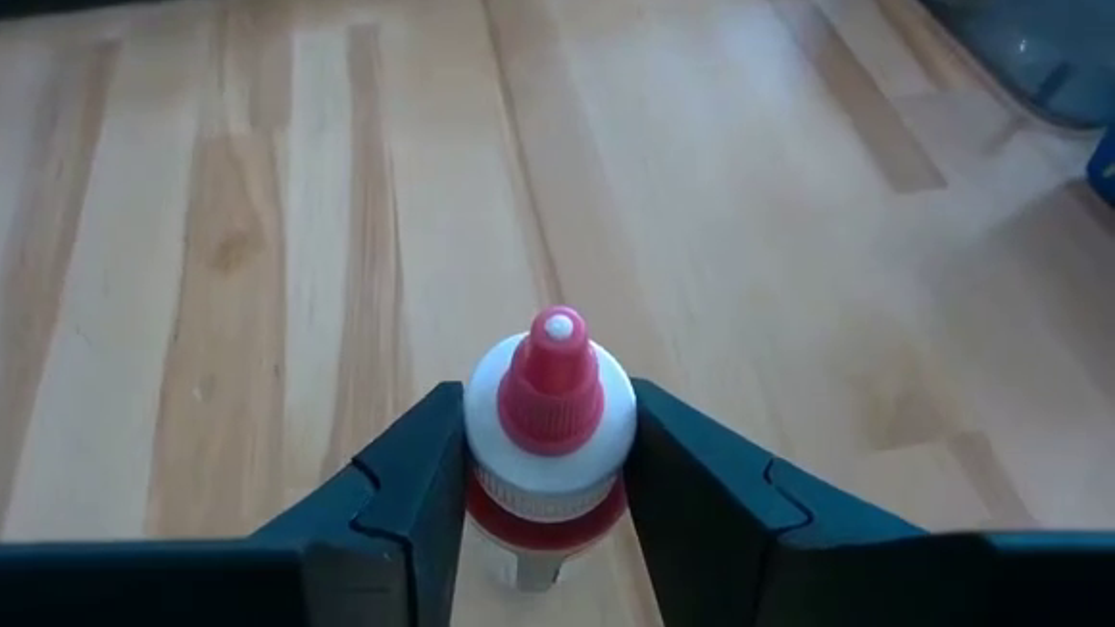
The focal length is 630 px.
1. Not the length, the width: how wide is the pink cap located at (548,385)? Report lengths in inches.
approx. 0.5 in
